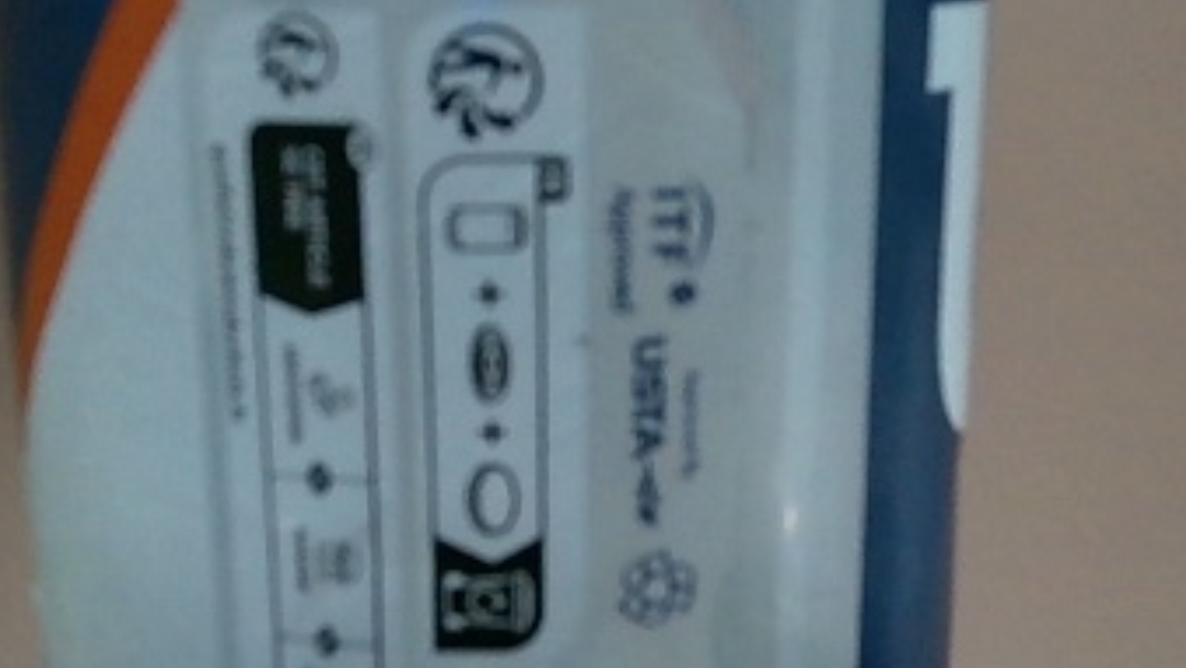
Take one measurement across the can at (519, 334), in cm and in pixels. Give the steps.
Real span ~ 6.8 cm
Endpoints: (19, 334), (967, 334)
Apparent span = 967 - 19 = 948 px
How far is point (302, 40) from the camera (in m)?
0.082
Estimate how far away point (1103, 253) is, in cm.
24.2
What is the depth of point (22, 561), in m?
0.222
